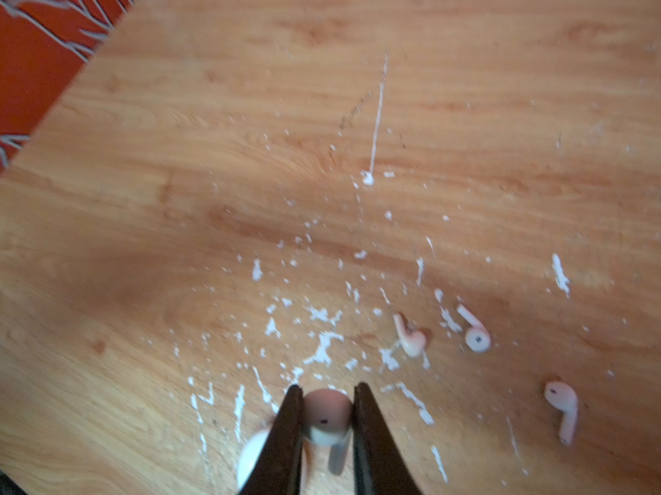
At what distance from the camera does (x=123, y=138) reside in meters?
0.393

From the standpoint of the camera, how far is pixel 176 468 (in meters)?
0.225

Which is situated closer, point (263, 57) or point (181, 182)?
point (181, 182)

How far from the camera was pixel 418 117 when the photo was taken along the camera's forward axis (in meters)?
0.296

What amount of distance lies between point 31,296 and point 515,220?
52.1 cm

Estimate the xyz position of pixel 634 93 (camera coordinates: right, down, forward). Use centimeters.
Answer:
(28.2, -13.4, 25.4)

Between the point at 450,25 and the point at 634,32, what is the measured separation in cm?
17.7

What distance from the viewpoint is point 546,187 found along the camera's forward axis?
0.241 metres

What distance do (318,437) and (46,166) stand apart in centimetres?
55.7

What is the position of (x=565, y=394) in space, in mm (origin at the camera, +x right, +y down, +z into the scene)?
(152, 89, 182)

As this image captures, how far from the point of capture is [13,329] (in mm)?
312

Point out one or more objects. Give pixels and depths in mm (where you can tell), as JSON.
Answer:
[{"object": "earbud", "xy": [564, 407], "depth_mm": 182}, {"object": "charging case", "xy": [252, 460]}]

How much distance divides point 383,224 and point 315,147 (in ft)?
0.393

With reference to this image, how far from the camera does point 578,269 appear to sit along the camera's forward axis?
21.4cm

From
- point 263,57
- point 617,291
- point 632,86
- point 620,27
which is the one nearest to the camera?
point 617,291

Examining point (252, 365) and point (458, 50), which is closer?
point (252, 365)

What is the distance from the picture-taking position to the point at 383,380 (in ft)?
0.709

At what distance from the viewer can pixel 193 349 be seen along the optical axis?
25.8cm
